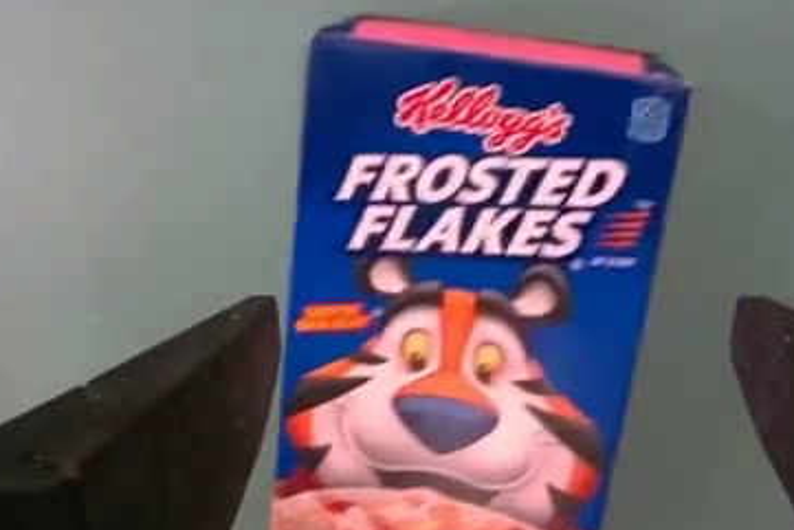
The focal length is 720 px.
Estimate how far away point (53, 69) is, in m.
0.185
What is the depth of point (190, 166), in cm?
18.7
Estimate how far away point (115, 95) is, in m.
0.184
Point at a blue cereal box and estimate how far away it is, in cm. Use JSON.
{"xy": [489, 141], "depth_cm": 12.9}
